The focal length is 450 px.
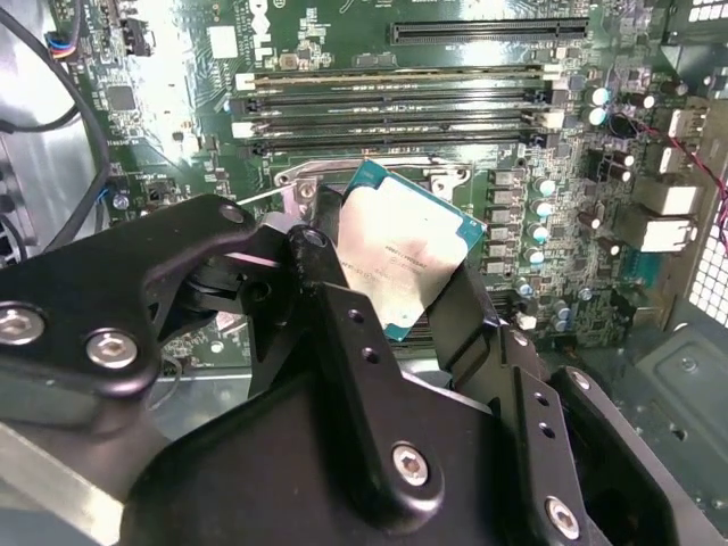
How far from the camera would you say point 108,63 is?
212 mm

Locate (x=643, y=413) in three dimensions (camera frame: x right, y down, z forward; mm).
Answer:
(147, 75, 232)

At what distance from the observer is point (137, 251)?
80mm

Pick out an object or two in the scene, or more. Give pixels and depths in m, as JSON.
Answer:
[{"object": "cpu", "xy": [405, 255], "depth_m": 0.144}]

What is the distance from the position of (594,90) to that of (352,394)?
0.722 ft

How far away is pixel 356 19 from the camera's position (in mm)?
208

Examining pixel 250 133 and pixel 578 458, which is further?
pixel 250 133

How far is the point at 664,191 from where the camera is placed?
0.736 feet

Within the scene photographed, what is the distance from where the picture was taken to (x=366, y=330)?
3.35 inches

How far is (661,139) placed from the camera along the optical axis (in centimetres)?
22.8

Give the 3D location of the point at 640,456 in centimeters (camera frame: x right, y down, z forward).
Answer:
(5.8, 3.9, 9.2)

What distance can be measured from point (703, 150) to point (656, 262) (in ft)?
0.214

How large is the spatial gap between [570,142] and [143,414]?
0.240m

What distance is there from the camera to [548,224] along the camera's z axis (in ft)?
0.840

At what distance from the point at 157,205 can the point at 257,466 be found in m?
0.212

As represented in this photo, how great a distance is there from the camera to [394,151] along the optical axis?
23.4 centimetres

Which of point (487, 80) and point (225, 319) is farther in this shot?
point (225, 319)

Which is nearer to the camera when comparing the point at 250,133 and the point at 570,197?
the point at 250,133
